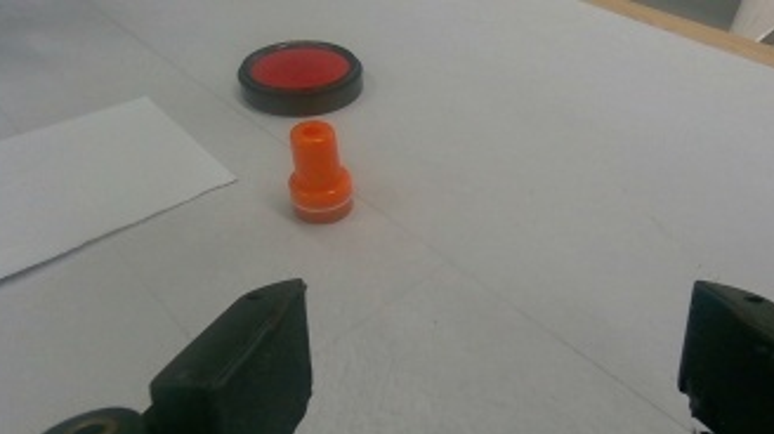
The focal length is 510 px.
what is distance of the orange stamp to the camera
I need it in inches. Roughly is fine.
8
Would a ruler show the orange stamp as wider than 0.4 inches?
yes
